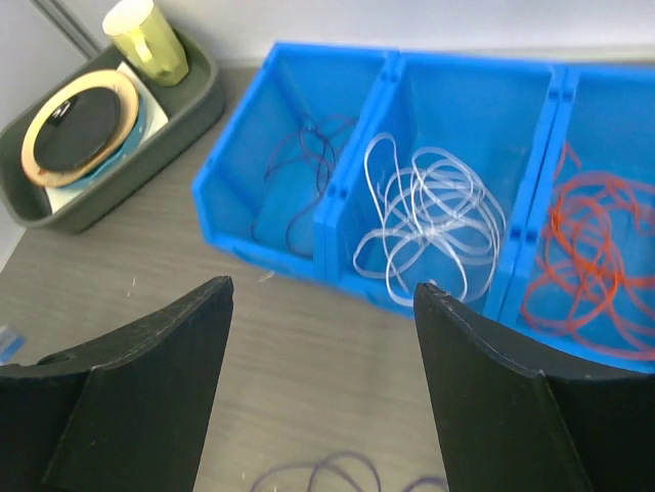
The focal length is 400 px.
fingertips to the bright blue bin near (303,84) - 40 centimetres
